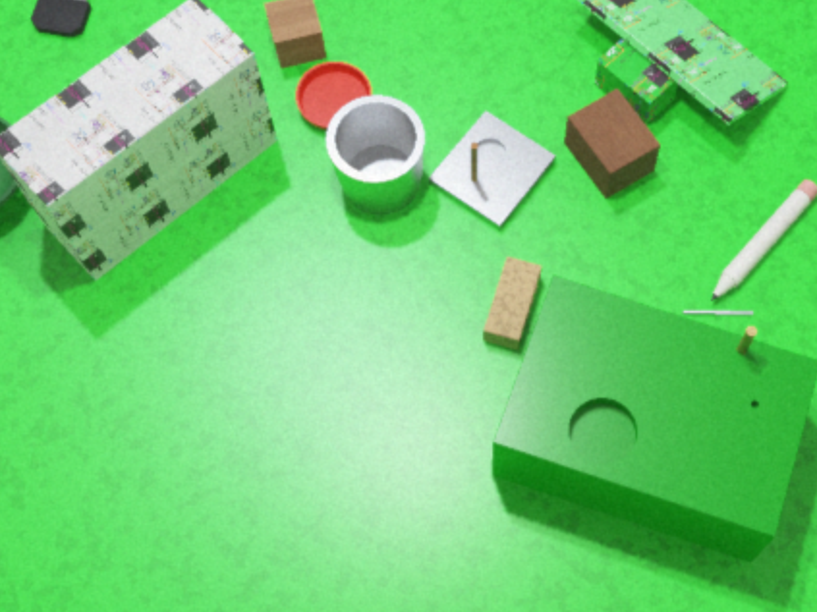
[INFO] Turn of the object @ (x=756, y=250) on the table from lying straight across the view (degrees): 47
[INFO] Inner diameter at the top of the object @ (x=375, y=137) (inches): 2
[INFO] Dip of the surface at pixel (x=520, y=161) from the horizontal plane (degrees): 0
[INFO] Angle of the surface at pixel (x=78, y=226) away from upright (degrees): 0
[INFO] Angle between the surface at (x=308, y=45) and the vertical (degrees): 1
